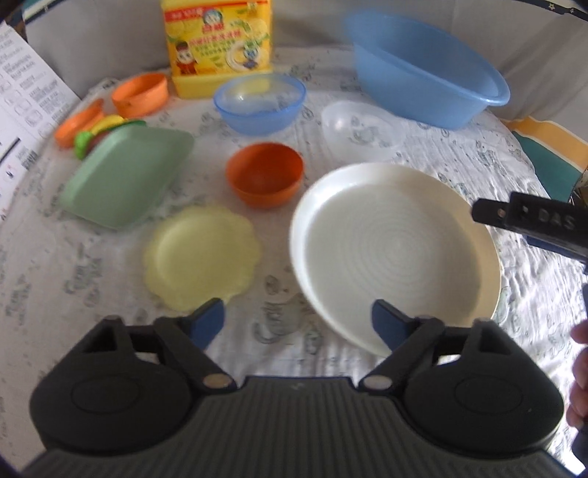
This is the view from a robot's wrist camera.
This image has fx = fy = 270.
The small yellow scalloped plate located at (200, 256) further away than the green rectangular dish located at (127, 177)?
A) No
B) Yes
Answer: A)
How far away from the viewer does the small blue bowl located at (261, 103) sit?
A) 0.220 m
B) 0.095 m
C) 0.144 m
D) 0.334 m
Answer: D)
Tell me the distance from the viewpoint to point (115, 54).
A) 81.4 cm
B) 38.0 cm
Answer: B)
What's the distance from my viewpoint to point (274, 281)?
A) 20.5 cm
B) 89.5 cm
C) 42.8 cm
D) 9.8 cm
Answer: A)
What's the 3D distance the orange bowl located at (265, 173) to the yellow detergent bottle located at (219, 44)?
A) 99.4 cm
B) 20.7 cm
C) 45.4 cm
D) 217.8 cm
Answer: B)
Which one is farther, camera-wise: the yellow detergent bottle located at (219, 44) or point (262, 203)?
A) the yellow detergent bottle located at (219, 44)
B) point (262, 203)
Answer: A)
